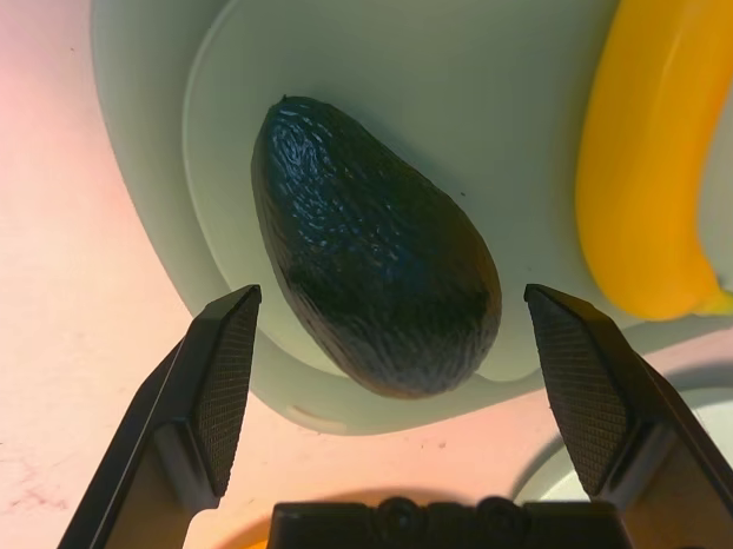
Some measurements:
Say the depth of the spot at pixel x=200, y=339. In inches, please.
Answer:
3.8 inches
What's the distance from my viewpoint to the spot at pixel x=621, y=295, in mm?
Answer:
174 millimeters
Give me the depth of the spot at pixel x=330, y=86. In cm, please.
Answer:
14.9 centimeters
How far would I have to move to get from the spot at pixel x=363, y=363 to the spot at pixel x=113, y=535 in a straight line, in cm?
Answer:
8.9 centimeters
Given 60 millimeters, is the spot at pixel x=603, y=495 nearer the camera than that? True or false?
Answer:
false
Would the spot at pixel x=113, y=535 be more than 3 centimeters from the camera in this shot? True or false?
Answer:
true
